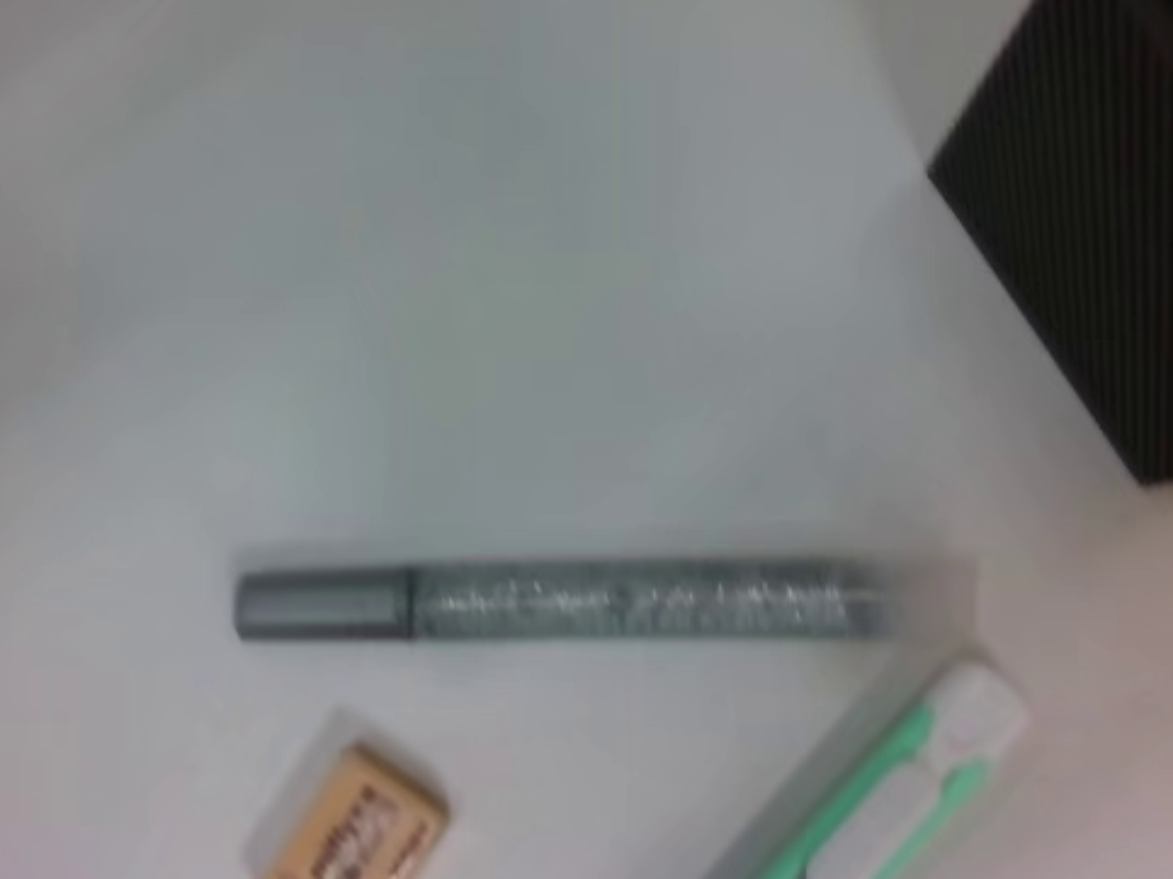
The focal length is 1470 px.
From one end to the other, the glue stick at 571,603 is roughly 11.8cm.
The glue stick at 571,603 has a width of 1.4cm.
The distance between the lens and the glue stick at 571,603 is 26.1cm.
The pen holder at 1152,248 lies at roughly 21.0cm from the camera.
